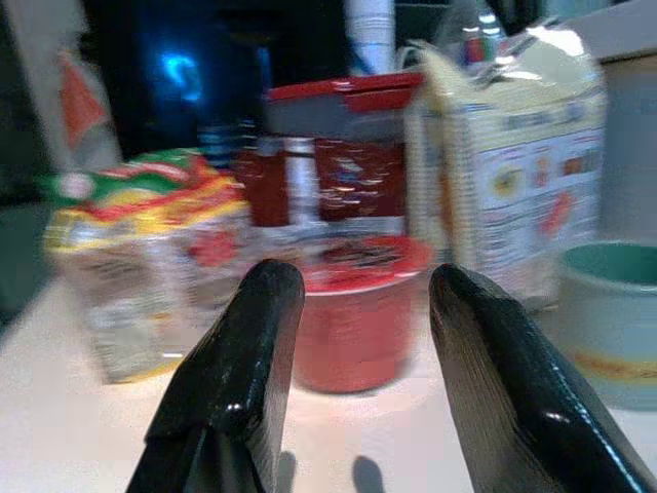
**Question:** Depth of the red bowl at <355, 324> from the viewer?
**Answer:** Depth: 26.3 centimetres.

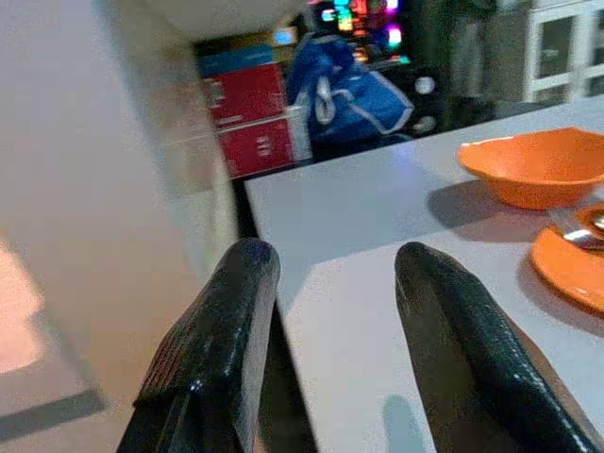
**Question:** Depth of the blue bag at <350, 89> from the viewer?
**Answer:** Depth: 87.7 centimetres.

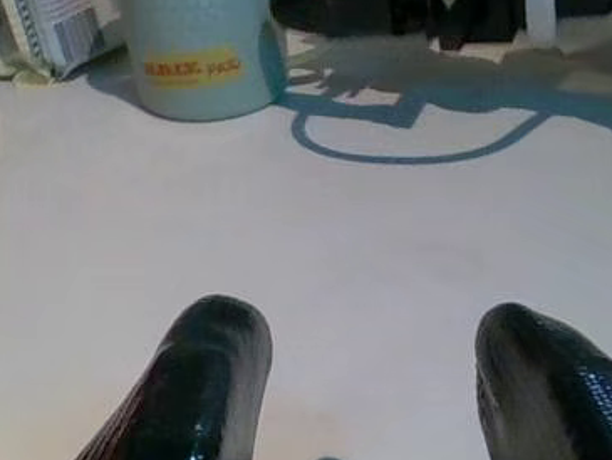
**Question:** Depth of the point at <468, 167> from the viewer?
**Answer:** Depth: 28.6 centimetres.

